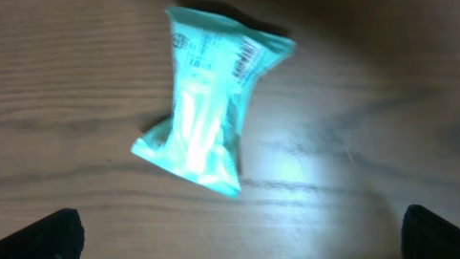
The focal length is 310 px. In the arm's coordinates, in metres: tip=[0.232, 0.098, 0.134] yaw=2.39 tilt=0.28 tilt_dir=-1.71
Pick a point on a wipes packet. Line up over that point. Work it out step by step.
Wipes packet: at (227, 53)
Going straight down, the gripper lands at: (258, 118)
Error right in the image ≈ -0.019 m
Error up in the image ≈ 0.048 m
Image right, in the arm's axes = (cos(yaw), sin(yaw)) = (cos(2.39), sin(2.39)) = (-0.731, 0.683)
Image up, in the arm's axes = (-sin(yaw), cos(yaw)) = (-0.683, -0.731)
Move = error right * image right + error up * image up = -0.019 * (-0.731, 0.683) + 0.048 * (-0.683, -0.731) = (-0.019, -0.048) m
Goal = tip + move = (0.232, 0.098) + (-0.019, -0.048) = (0.213, 0.050) m
Distance to move = sqrt((-0.019)^2 + (-0.048)^2) = 0.052 m
Already lined up (within 0.02 m)? 0.052 >= 0.02, so no
